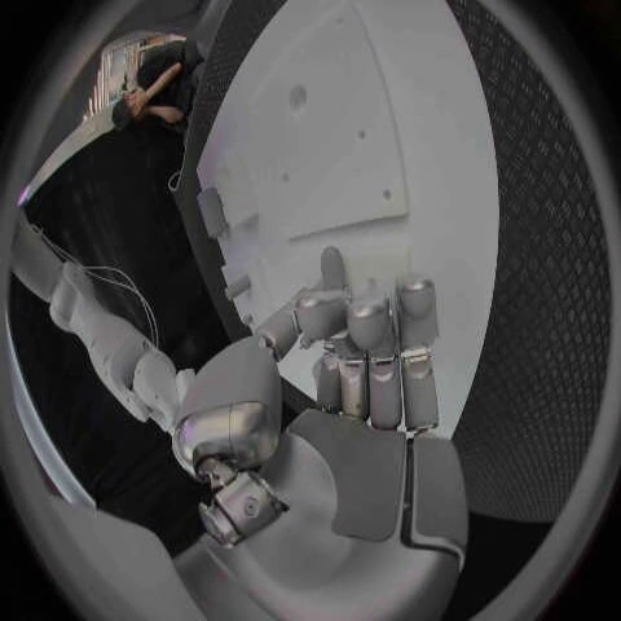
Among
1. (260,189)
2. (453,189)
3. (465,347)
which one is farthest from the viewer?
(260,189)

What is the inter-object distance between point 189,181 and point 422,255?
18.77 inches

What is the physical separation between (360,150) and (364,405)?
11.8 cm

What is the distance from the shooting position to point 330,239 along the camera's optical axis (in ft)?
0.439

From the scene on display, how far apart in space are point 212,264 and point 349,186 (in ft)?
1.354

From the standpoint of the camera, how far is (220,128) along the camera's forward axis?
0.540 ft

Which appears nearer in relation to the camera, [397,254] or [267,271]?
[397,254]

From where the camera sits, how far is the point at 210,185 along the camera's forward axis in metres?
0.234

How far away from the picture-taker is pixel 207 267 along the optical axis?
44.7 centimetres

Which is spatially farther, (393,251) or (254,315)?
(254,315)

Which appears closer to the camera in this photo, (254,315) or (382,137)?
(382,137)

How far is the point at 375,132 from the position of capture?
75mm

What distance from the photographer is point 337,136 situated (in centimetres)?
8.9

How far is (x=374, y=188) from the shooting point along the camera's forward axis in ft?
0.293

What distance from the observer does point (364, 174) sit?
3.52 inches

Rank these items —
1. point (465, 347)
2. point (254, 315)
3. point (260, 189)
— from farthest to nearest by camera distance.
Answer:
point (254, 315), point (260, 189), point (465, 347)

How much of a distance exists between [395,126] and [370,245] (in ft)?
0.211

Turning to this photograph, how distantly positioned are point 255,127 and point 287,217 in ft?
0.283

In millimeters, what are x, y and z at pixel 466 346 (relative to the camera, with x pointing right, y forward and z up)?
(105, 93, -19)

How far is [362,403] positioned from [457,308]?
7.7 cm

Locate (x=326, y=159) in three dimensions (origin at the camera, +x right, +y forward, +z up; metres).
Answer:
(0.009, 0.100, 0.080)

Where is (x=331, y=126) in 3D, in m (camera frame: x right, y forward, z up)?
(0.012, 0.087, 0.094)

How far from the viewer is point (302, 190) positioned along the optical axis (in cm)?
12.3
